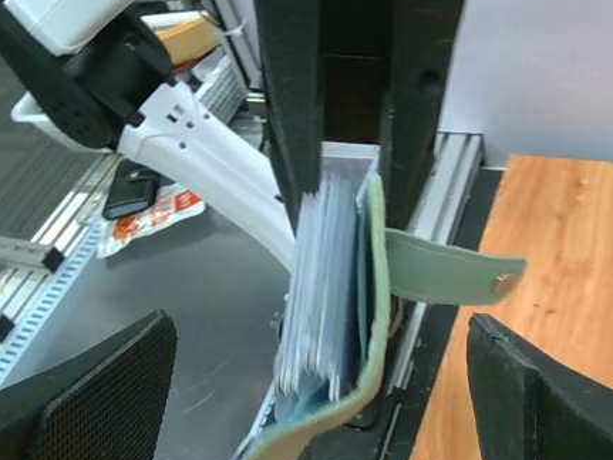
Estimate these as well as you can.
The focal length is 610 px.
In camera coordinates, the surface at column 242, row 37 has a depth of 78 centimetres.
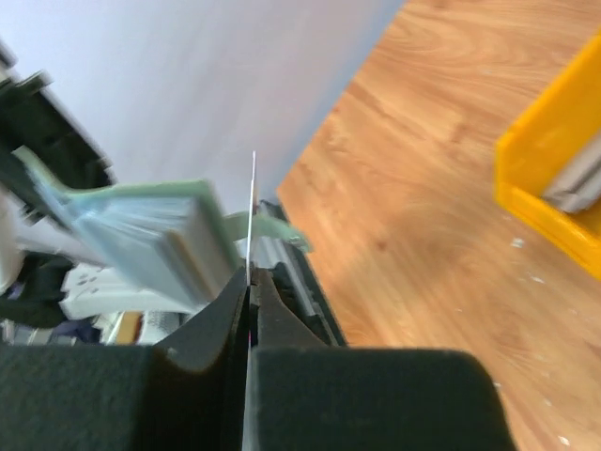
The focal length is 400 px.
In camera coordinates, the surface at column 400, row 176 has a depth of 56 centimetres.
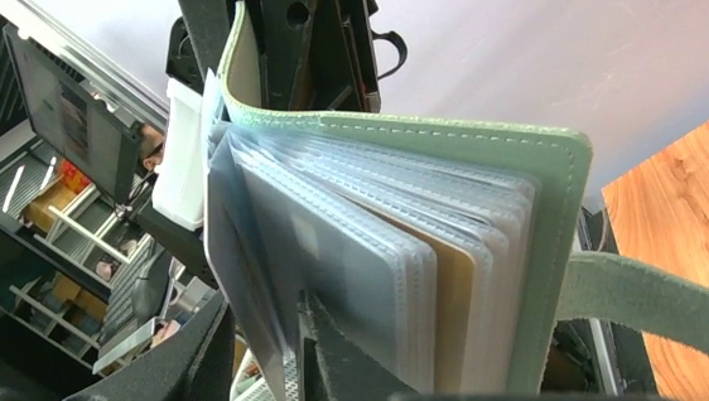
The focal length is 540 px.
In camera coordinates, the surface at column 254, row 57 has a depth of 19 centimetres.
